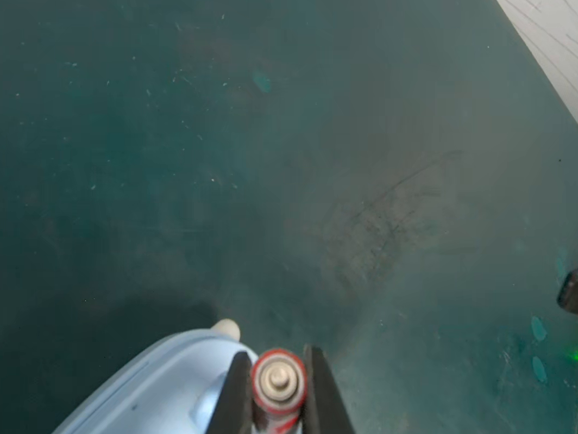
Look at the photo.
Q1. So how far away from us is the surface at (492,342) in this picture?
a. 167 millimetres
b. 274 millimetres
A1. b. 274 millimetres

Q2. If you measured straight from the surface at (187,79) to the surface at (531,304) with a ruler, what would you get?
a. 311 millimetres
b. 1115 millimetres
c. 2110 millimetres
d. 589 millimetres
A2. a. 311 millimetres

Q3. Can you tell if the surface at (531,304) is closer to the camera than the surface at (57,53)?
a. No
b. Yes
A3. a. No

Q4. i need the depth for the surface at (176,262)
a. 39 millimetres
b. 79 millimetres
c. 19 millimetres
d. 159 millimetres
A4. d. 159 millimetres

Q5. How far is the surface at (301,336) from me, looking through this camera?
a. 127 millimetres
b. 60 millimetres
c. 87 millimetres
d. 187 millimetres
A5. d. 187 millimetres

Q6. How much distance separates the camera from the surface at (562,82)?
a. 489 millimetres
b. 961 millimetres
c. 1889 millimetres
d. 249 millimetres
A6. a. 489 millimetres

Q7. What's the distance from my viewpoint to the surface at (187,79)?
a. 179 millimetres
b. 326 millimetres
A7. a. 179 millimetres

